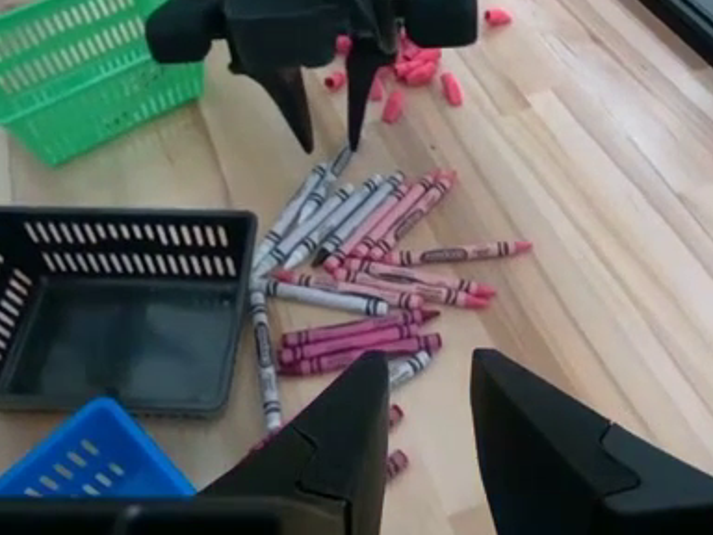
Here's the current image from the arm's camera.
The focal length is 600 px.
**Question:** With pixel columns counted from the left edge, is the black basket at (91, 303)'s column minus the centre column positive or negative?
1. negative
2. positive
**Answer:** 1. negative

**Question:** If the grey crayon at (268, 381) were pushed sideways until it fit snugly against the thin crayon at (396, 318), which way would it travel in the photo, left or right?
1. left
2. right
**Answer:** 2. right

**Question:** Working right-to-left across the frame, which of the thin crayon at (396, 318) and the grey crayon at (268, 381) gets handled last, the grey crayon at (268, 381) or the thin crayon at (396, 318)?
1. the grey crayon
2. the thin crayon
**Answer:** 1. the grey crayon

